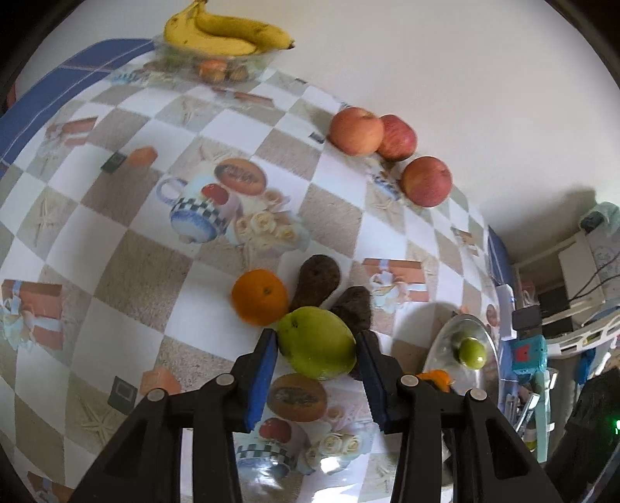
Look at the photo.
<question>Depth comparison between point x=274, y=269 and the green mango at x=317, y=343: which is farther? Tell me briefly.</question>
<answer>Looks like point x=274, y=269.</answer>
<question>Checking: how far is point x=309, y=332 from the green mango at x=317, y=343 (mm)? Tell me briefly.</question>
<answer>About 7 millimetres.</answer>
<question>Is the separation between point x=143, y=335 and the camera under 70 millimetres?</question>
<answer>no</answer>
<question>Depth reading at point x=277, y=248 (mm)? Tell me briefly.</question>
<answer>200 millimetres, roughly.</answer>
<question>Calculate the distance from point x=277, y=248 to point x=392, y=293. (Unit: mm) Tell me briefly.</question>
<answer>About 129 millimetres apart.</answer>
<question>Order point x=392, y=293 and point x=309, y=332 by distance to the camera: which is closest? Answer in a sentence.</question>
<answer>That's point x=309, y=332.</answer>
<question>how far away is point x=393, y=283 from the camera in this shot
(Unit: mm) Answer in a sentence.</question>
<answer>I'd estimate 246 millimetres.</answer>
